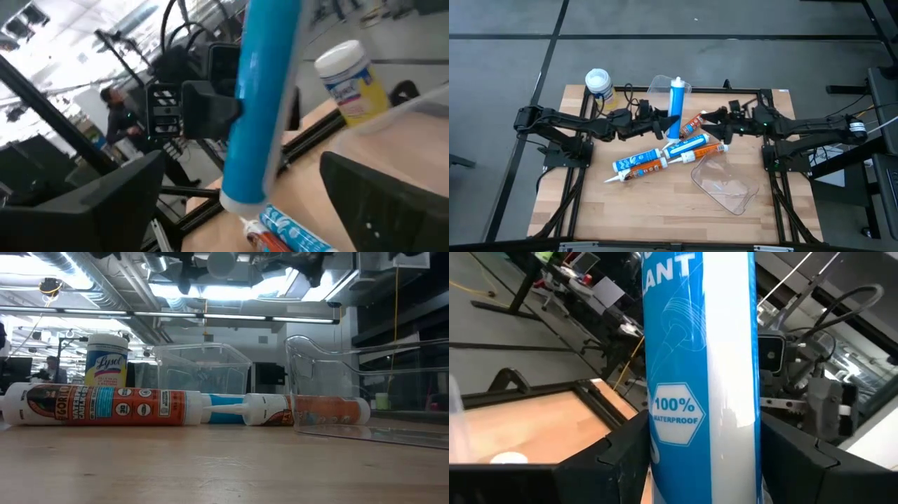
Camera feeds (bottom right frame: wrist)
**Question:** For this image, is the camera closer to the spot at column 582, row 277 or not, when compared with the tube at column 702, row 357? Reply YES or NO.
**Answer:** NO

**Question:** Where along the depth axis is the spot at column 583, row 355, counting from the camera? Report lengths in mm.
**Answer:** approximately 3343 mm

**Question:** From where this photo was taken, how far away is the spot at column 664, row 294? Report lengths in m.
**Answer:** approximately 0.082 m

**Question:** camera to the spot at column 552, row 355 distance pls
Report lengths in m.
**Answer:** approximately 2.767 m

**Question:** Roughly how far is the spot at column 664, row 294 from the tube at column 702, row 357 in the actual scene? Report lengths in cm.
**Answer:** approximately 2.7 cm

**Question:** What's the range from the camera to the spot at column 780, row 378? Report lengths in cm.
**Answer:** approximately 26.8 cm

